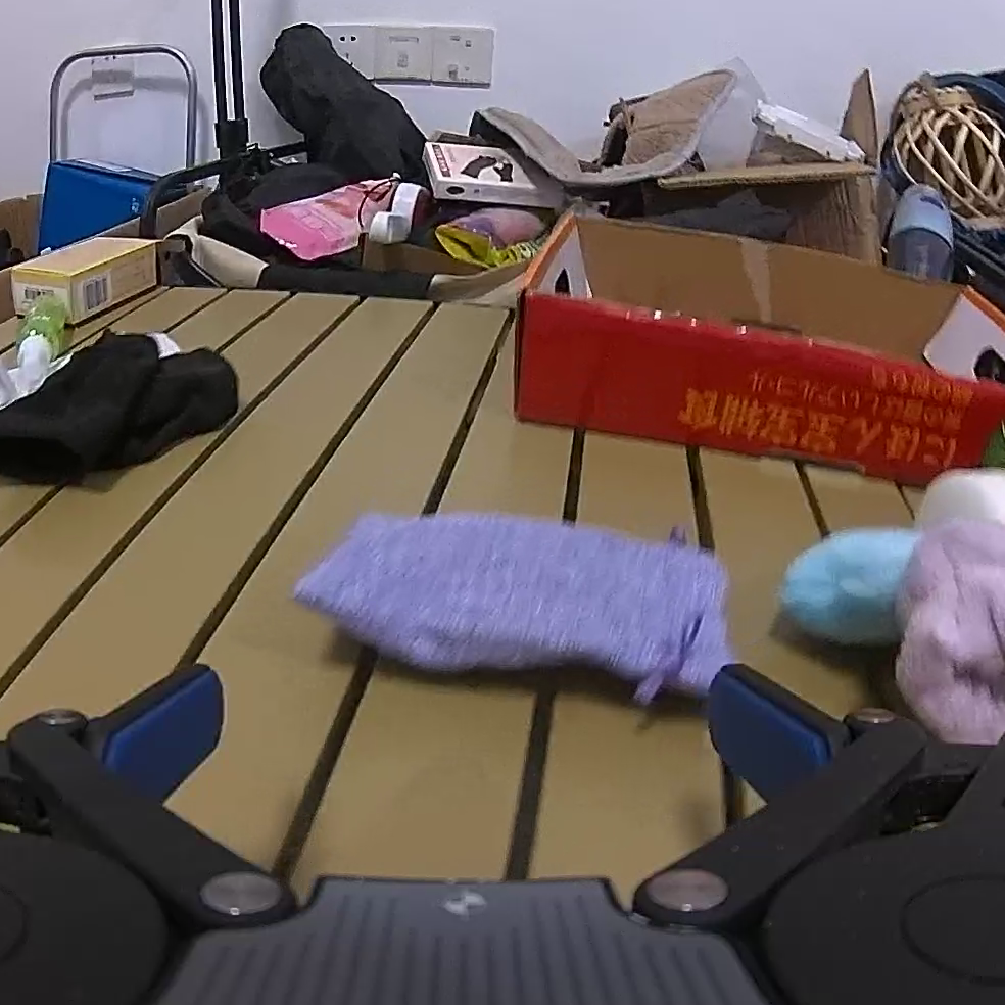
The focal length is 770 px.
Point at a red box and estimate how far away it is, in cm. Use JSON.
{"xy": [749, 345], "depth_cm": 35.4}
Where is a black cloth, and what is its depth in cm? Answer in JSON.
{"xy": [125, 401], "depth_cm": 34.7}
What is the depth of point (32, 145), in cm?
113.8
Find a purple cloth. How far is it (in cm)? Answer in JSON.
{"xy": [442, 590], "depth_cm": 23.0}
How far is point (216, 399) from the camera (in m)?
0.387
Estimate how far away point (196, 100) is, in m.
1.042
